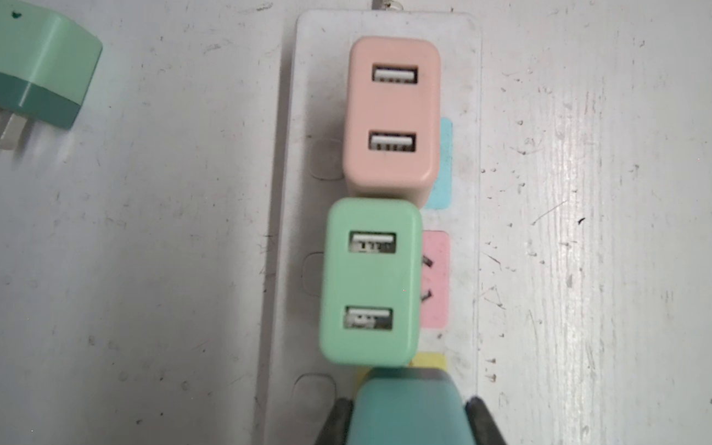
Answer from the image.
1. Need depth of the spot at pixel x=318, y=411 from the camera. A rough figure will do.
14 centimeters, roughly.
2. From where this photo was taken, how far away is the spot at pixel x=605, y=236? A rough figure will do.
Looks like 16 centimeters.
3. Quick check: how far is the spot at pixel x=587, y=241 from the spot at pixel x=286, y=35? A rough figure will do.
Roughly 17 centimeters in a straight line.
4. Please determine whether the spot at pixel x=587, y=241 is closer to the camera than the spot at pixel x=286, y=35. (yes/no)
yes
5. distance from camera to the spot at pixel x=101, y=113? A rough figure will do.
The depth is 20 centimeters.
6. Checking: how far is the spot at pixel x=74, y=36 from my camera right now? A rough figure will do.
Roughly 19 centimeters.
